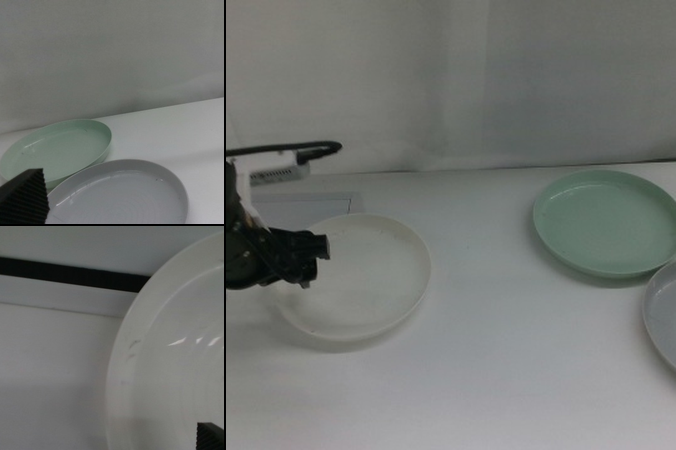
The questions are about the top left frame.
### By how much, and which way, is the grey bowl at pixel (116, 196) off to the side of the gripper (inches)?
Left by 1.9 inches.

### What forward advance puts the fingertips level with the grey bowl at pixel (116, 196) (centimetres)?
About 21.0 centimetres.

